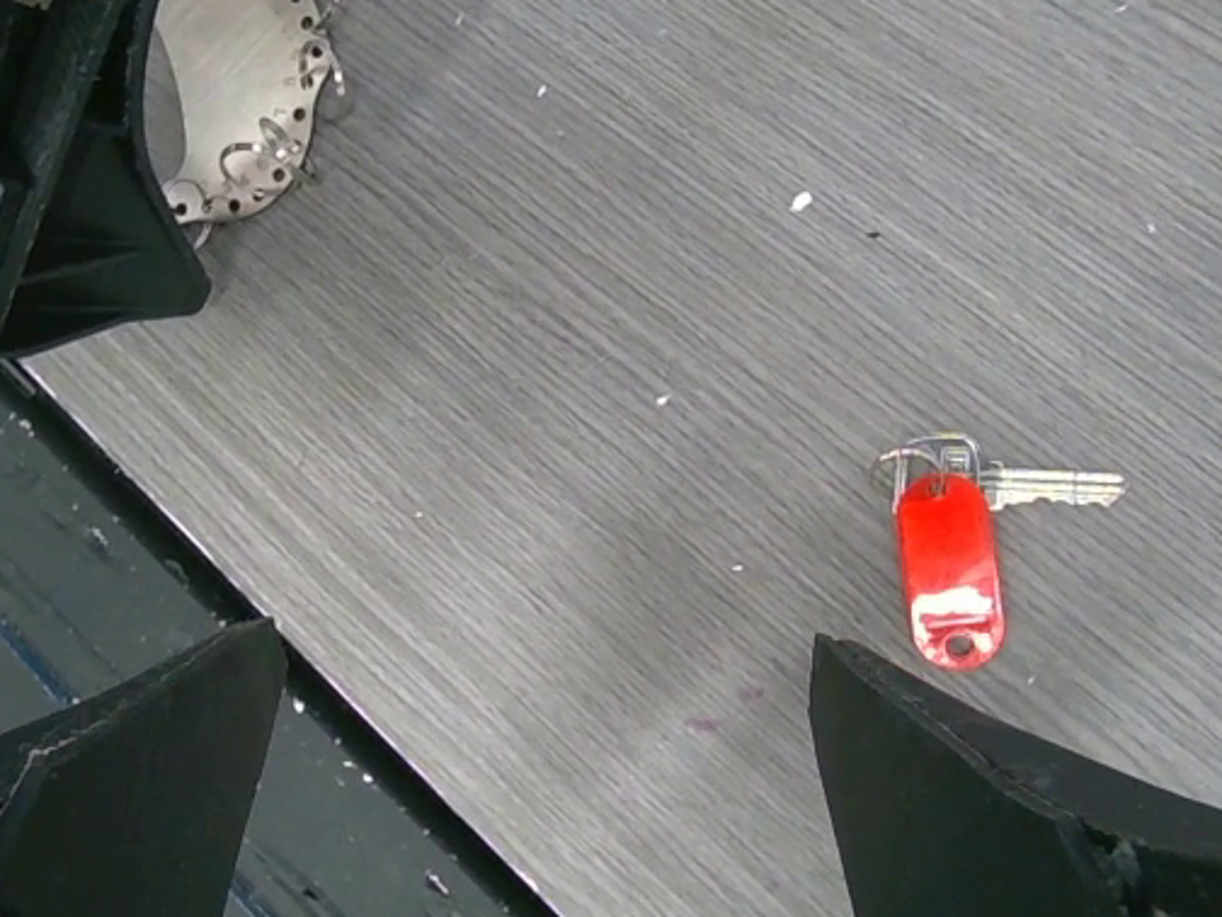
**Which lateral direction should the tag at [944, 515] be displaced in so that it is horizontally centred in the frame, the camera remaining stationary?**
Left

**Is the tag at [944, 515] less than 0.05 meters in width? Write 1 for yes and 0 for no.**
1

